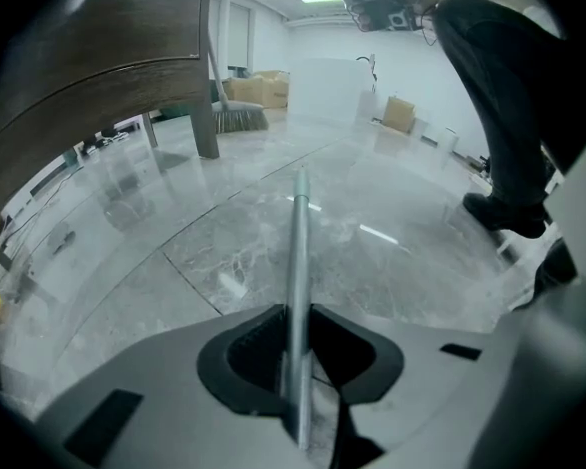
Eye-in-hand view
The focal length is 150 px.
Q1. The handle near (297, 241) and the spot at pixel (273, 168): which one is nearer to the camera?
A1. the handle near (297, 241)

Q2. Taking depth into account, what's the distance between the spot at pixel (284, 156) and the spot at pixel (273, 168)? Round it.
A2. 8 cm

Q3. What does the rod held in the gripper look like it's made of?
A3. It looks like it's made of smooth, silvery metal.

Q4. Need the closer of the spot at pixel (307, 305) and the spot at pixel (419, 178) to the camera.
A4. the spot at pixel (307, 305)

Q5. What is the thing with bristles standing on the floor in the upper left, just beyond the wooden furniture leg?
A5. A broom

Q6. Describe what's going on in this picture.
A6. A gripper with black jaws is holding a thin rod out over a shiny, marbled floor. Around the bright room there are cardboard boxes and a piece of dark wooden furniture. On the right, part of a person in dark clothes can be seen.

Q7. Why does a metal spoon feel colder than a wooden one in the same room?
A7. Metal conducts heat away from your hand faster than wood does.

